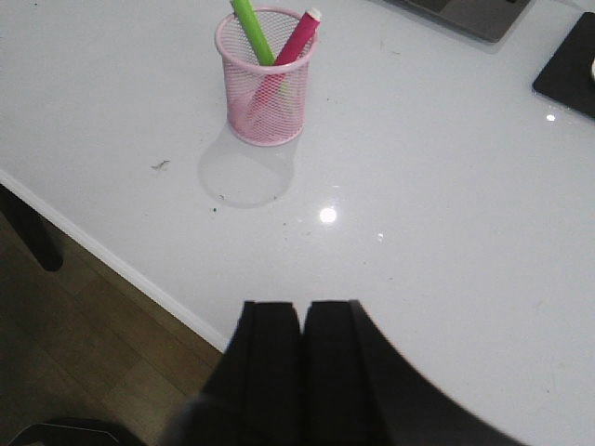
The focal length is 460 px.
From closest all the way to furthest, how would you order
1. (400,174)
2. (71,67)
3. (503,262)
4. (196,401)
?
1. (196,401)
2. (503,262)
3. (400,174)
4. (71,67)

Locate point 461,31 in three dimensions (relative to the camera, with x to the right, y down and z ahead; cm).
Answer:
(21.0, -22.8, 58.0)

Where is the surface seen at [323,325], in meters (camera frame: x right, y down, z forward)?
(0.006, 0.026, 0.103)

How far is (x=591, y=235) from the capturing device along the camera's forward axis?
1.386 ft

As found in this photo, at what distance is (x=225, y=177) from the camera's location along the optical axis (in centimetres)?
43.8

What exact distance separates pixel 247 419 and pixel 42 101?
0.50m

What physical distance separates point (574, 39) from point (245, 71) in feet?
1.49

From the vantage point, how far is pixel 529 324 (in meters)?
0.37

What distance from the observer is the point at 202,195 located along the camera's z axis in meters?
0.42

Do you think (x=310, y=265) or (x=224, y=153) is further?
(x=224, y=153)

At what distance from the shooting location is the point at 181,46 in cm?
54.0

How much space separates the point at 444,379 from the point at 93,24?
0.54 m

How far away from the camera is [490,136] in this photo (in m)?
0.49

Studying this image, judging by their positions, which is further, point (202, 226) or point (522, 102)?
point (522, 102)

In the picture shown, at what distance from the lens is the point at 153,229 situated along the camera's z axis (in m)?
0.40

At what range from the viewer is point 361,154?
462mm

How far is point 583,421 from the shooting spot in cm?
33.3

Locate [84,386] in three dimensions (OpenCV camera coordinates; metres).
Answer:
(-0.483, 0.399, 1.060)

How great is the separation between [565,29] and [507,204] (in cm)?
32.0

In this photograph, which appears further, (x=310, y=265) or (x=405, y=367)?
(x=310, y=265)

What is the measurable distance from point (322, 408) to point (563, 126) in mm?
522

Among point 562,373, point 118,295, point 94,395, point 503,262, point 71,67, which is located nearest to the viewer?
point 562,373
